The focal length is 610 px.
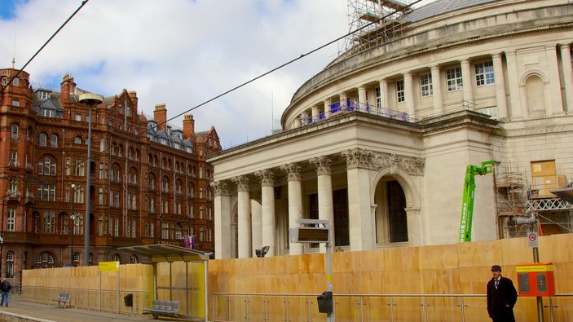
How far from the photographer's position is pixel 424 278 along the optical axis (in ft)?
55.1

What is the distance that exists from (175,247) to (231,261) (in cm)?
219

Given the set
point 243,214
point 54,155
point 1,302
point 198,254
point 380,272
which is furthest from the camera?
point 54,155

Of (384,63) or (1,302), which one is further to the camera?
(384,63)

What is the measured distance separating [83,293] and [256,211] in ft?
58.5

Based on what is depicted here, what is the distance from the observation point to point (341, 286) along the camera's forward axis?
18.9 m

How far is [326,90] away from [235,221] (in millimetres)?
13651

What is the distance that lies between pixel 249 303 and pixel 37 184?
57.8m

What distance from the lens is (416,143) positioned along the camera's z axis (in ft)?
133

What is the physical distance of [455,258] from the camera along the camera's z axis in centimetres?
1629

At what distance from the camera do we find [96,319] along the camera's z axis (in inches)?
985

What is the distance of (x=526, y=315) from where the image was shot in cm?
1449

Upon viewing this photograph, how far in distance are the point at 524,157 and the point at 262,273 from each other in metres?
26.0

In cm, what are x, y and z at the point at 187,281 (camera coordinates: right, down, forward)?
(-392, 476, 2381)

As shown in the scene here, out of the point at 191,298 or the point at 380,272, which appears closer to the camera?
the point at 380,272

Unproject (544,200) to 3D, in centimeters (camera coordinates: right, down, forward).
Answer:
(1632, 256, 4026)

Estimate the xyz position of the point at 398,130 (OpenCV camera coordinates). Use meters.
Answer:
(6.95, -1.92, 39.18)

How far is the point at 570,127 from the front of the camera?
4038cm

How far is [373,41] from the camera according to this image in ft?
179

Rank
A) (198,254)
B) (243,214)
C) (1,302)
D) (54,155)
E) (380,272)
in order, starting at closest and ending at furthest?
(380,272) → (198,254) → (1,302) → (243,214) → (54,155)

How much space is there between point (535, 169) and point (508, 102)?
16.5 feet

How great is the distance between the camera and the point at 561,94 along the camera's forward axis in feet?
138

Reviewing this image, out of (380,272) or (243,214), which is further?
(243,214)
